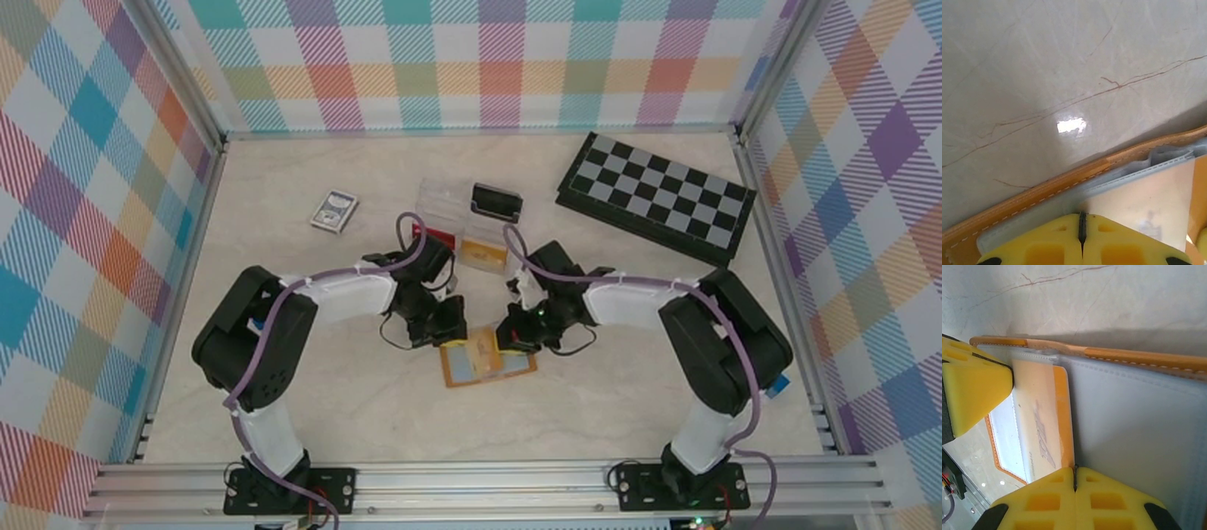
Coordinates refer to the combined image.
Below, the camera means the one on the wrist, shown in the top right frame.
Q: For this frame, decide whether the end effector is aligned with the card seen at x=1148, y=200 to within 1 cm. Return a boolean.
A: False
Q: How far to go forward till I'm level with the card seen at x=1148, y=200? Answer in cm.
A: I'd say 0.9 cm.
